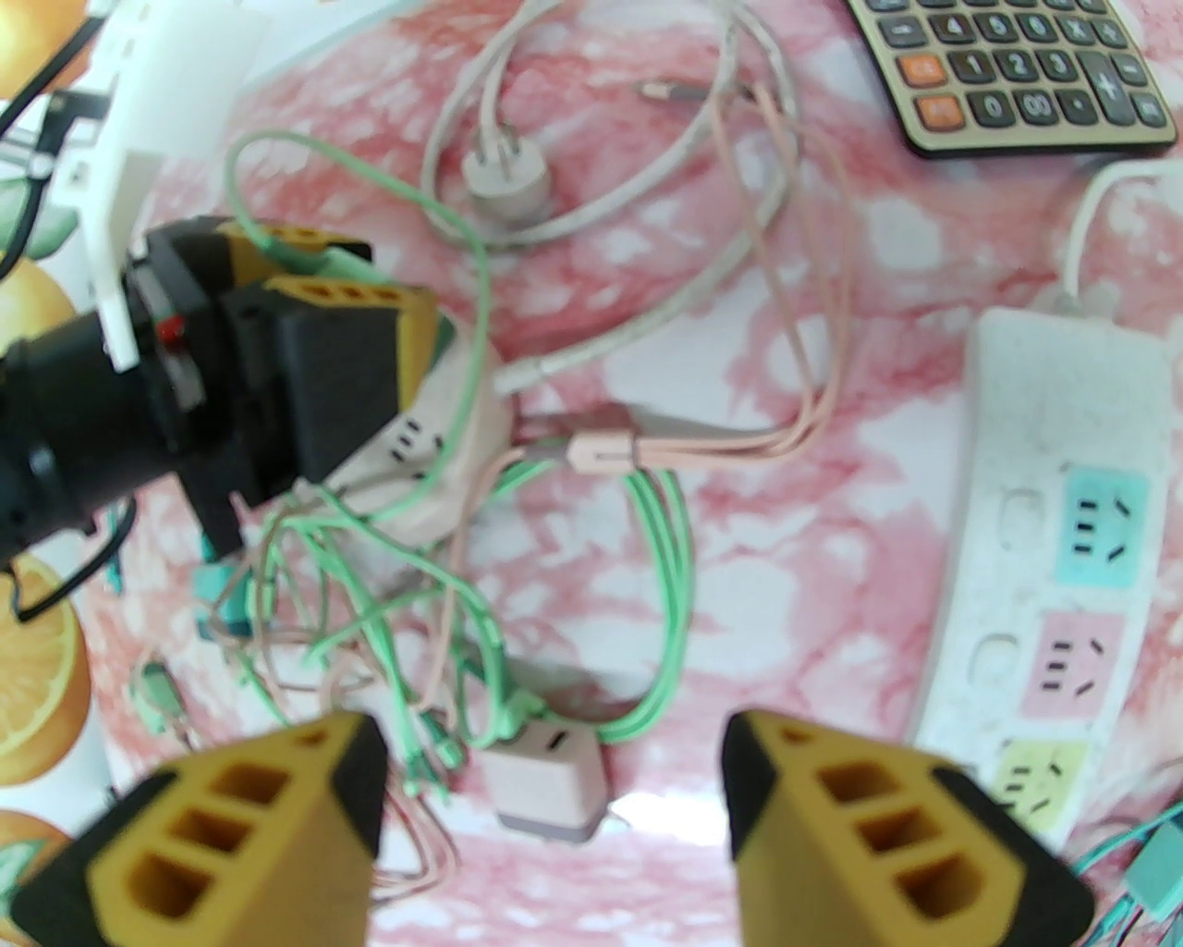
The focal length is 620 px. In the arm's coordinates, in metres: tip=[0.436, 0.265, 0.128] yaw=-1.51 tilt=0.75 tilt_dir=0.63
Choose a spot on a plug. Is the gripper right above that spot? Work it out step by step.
Plug: at (543, 777)
Going straight down, the gripper lands at: (724, 633)
Error right in the picture ≈ -0.057 m
Error up in the picture ≈ -0.052 m
Picture right, in the arm's axes = (cos(yaw), sin(yaw)) = (cos(-1.51), sin(-1.51)) = (0.061, -0.998)
Picture up, in the arm's axes = (-sin(yaw), cos(yaw)) = (0.998, 0.061)
Move = error right × picture right + error up × picture up = -0.057 × (0.061, -0.998) + (-0.052) × (0.998, 0.061) = (-0.055, 0.054) m
Target = tip + move = (0.436, 0.265) + (-0.055, 0.054) = (0.381, 0.319) m
Length of the move = √((-0.055)² + 0.054²) = 0.077 m
Lined up (within 0.02 m)? 0.077 ≥ 0.02, so no
